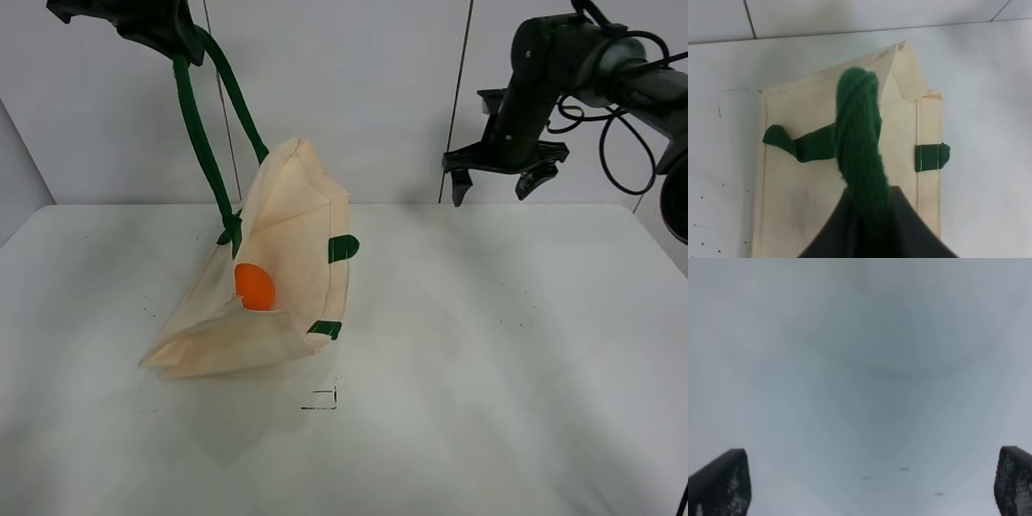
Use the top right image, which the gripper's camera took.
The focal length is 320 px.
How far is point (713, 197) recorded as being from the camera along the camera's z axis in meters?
0.443

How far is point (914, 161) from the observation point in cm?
48.1

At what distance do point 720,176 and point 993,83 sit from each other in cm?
44.5

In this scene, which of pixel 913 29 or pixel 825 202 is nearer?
pixel 825 202

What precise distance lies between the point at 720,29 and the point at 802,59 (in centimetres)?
11.9

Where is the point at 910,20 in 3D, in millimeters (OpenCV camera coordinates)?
(77, -177, 526)

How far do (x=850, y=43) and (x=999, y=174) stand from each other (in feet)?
1.025

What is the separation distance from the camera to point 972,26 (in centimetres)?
56.3

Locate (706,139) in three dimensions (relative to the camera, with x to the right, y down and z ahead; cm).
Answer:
(-21.7, 1.2, 45.7)

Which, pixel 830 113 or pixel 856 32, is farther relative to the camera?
pixel 856 32

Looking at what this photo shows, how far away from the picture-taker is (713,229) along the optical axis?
1.426ft

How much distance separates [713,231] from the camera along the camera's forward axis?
43.4 cm

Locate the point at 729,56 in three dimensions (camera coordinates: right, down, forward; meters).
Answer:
(-0.197, -0.110, 0.486)

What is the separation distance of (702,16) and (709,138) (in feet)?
0.531

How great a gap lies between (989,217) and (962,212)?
0.043m

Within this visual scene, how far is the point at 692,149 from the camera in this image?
451 mm

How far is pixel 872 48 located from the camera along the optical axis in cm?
52.5

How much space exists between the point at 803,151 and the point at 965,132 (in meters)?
0.261

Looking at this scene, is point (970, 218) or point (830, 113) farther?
point (970, 218)

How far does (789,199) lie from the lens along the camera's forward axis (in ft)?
1.452

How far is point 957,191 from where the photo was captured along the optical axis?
1.637 feet
